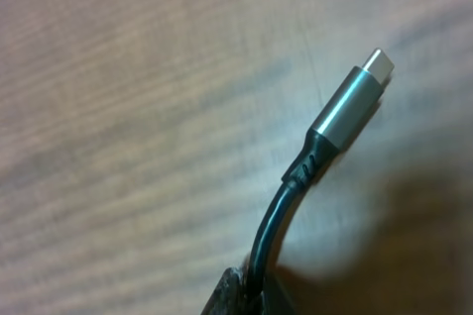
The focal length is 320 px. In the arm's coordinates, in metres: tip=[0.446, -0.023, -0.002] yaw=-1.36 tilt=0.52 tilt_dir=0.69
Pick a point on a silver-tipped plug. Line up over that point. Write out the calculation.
Silver-tipped plug: at (348, 110)
Spot straight below the gripper: (265, 279)
Gap right in the picture ≈ 0.025 m
Gap up in the picture ≈ 0.051 m
Picture right, in the arm's axes = (cos(yaw), sin(yaw)) = (cos(-1.36), sin(-1.36)) = (0.209, -0.978)
Picture up, in the arm's axes = (-sin(yaw), cos(yaw)) = (0.978, 0.209)
Move = gap right * picture right + gap up * picture up = 0.025 * (0.209, -0.978) + 0.051 * (0.978, 0.209) = (0.055, -0.014) m
Target = tip + move = (0.446, -0.023) + (0.055, -0.014) = (0.501, -0.037) m
Distance to move = sqrt(0.055^2 + (-0.014)^2) = 0.057 m
Lined up before moving (within 0.02 m)? 0.057 >= 0.02, so no
